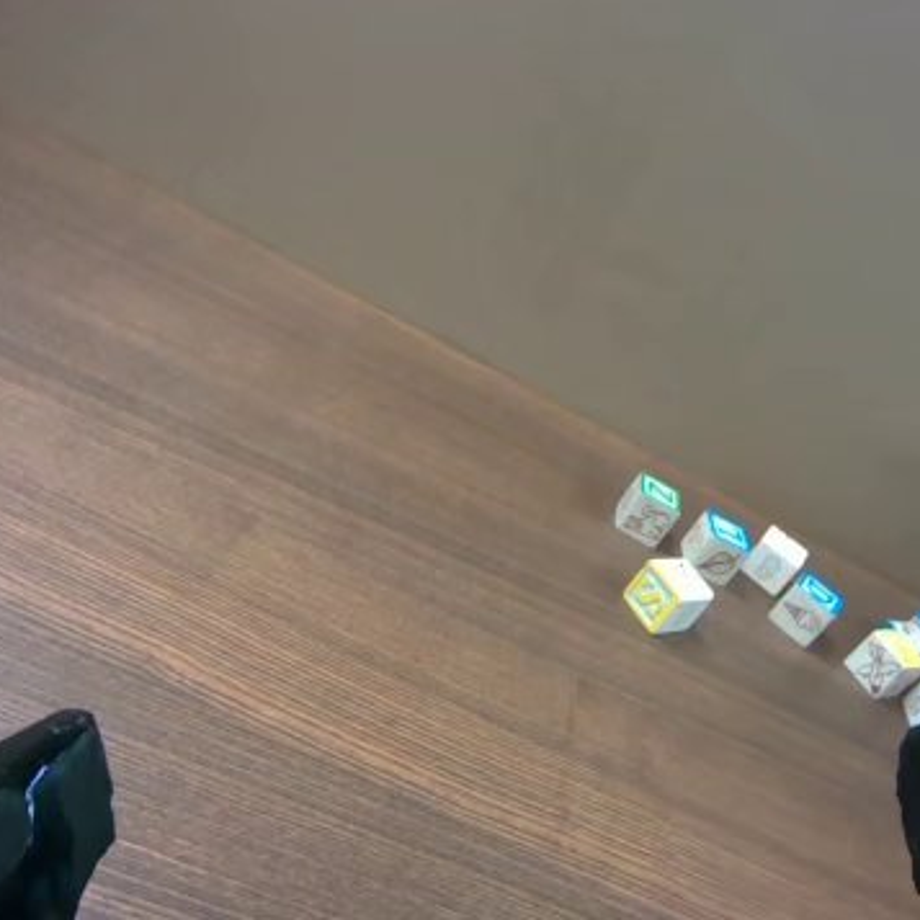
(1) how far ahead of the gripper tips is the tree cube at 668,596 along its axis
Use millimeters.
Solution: 294 millimetres more.
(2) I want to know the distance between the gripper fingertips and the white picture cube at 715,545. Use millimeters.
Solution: Something like 436 millimetres.
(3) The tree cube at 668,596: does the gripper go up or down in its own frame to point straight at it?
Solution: In the end effector's frame, pointing straight at the tree cube at 668,596 requires the gripper to move down.
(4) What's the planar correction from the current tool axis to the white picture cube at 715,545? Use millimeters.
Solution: To center the white picture cube at 715,545 on the tool axis, the gripper moves 118 millimetres to the right and 202 millimetres down.
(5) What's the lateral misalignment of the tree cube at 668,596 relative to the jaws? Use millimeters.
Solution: Roughly 77 millimetres to the right for the tree cube at 668,596.
